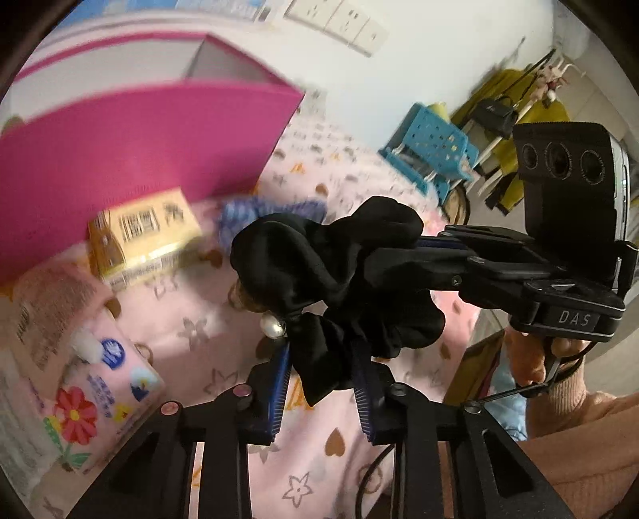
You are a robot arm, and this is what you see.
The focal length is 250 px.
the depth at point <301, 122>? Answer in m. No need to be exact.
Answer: 0.36 metres.
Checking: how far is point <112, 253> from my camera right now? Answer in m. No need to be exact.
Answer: 0.10 metres.
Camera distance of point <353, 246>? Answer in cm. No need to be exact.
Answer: 10 centimetres.
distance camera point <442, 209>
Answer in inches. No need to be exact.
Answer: 37 inches.
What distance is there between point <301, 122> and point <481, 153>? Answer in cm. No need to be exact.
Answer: 89 centimetres.
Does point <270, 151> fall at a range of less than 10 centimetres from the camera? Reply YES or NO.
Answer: NO.
